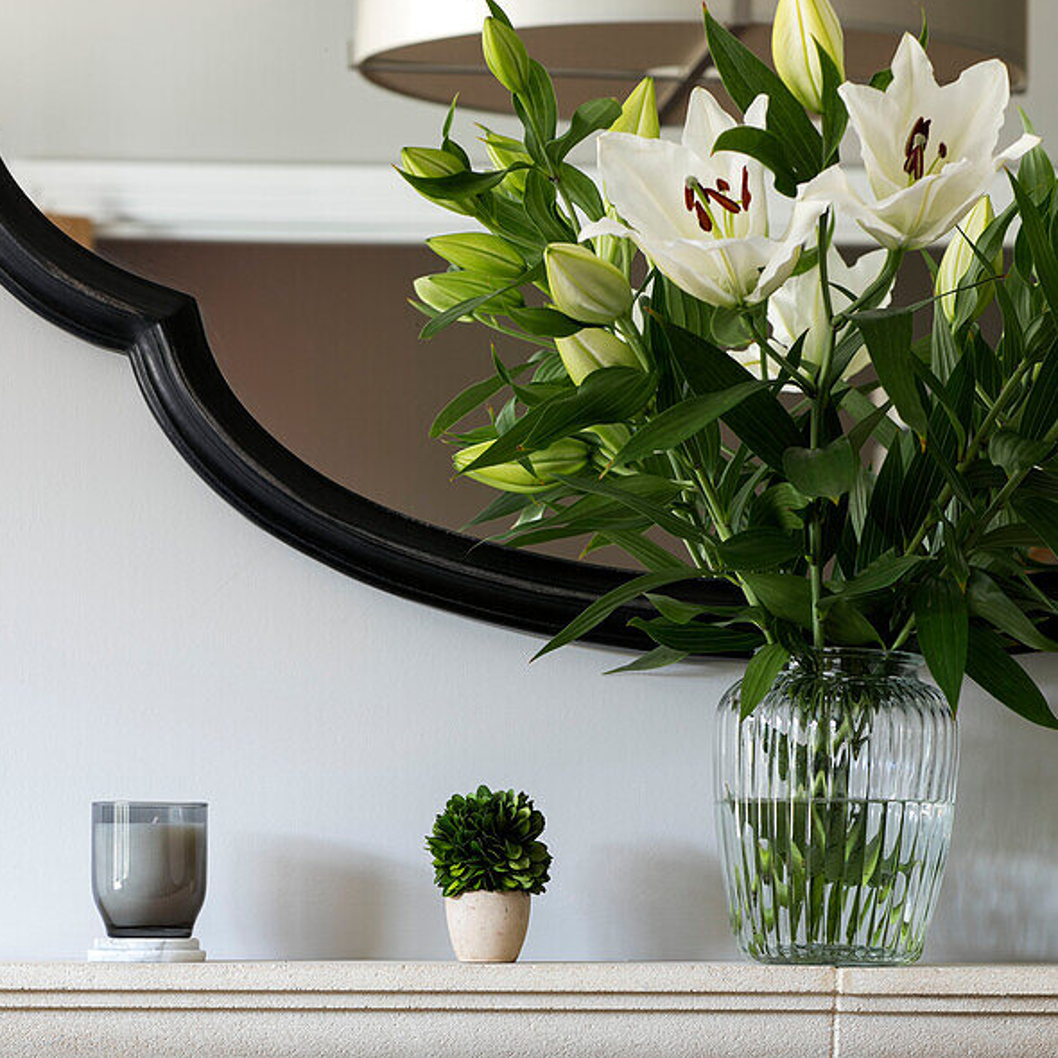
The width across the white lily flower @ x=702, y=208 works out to 0.16 meters.
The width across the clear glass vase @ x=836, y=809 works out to 0.17 meters.
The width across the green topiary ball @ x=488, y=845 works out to 0.09 meters.
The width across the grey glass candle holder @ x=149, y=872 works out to 0.08 meters.
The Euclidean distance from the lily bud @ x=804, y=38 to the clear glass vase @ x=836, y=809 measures 0.53 meters.
